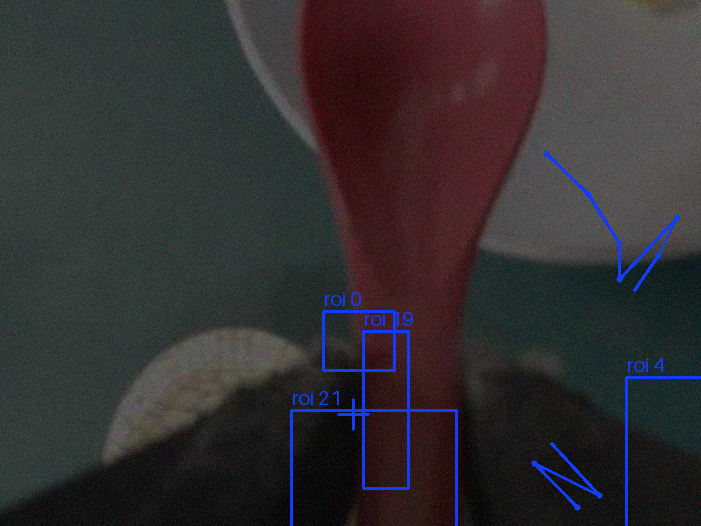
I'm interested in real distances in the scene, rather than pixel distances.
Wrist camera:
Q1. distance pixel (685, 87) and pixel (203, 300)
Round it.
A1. I get 0.12 m.

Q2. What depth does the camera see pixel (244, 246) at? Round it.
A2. 0.32 m from the camera.

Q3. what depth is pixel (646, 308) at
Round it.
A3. I'd say 0.29 m.

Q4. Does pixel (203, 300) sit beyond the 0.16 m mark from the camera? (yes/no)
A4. yes

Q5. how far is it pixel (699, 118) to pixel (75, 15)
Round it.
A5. It's about 0.16 m.

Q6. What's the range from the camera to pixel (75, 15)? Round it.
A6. Roughly 0.34 m from the viewpoint.

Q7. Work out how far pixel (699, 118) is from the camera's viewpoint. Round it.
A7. Around 0.28 m.

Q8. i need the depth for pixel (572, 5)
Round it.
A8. Pixel (572, 5) sits about 0.29 m away.

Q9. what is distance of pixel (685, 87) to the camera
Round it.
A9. Maybe 0.28 m.

